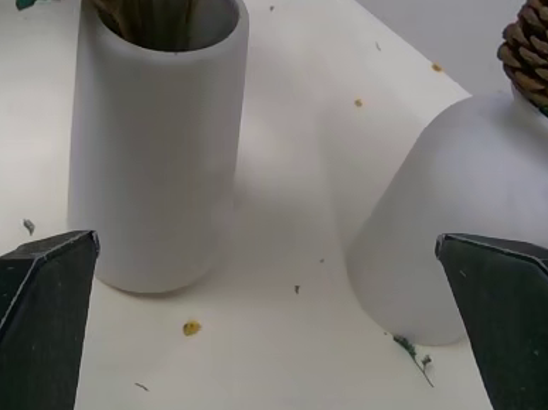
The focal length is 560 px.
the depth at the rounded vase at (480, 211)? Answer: 22.4 centimeters
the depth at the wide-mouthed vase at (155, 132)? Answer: 19.2 centimeters
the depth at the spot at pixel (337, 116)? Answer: 39.7 centimeters
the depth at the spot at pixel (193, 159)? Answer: 20.6 centimeters
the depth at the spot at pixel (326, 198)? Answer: 34.8 centimeters
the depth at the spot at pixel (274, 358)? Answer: 27.9 centimeters
